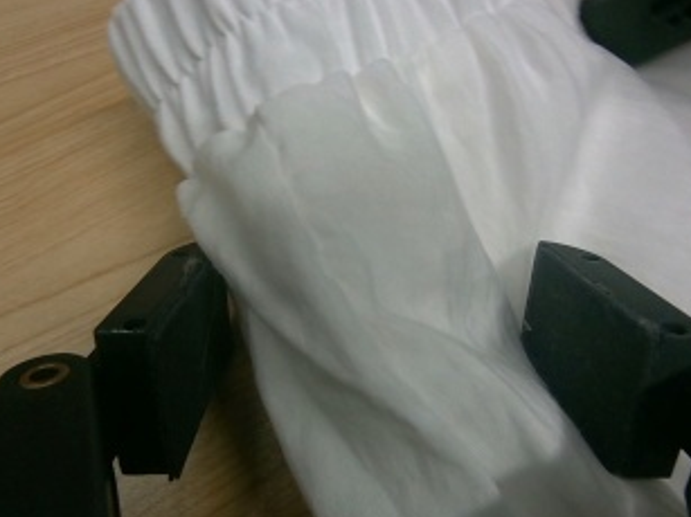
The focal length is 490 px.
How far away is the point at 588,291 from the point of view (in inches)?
3.31

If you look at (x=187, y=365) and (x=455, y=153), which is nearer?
(x=187, y=365)

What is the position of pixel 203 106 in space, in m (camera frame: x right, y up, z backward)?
(-0.036, 0.039, -0.124)

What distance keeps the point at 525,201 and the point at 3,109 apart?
147 millimetres

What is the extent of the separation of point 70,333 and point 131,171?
0.145ft

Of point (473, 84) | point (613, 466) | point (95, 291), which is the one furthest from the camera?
point (473, 84)

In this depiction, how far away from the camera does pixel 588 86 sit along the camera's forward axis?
0.163m

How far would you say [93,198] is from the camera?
4.70 inches

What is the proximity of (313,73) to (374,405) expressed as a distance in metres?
0.095

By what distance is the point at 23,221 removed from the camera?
0.115 meters

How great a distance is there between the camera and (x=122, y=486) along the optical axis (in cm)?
8.6

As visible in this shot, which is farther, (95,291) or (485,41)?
(485,41)

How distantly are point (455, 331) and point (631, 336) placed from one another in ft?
0.113

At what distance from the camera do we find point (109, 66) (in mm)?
136

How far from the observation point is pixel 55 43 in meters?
0.146

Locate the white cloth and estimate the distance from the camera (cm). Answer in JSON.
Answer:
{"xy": [363, 216], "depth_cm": 10.7}

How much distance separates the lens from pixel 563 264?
9.3cm

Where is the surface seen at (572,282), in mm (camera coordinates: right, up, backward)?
(41, -4, -89)
